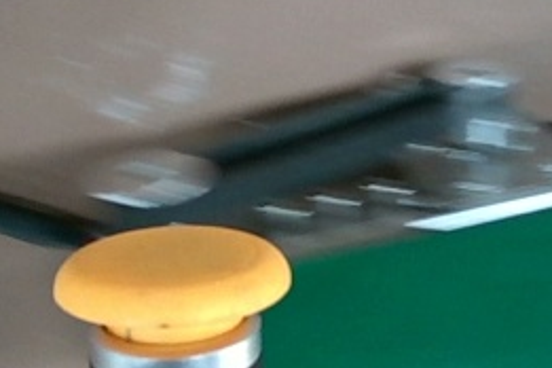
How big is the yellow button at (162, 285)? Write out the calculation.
True size ≈ 3.9 cm
Endpoints: (56, 285), (288, 285)
Size in pixels = 288 - 56 = 232 px
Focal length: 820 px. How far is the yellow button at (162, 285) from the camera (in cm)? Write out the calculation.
Distance from the camera = focal length * true size / size in pixels = 820 * 3.9 / 232 = 13.8 cm
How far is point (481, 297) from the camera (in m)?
0.23
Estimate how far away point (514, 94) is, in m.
0.28
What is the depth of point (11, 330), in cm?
29.3
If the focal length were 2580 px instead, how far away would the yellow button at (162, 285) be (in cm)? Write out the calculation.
Distance from the camera = focal length * true size / size in pixels = 2580 * 3.9 / 232 = 43.4 cm
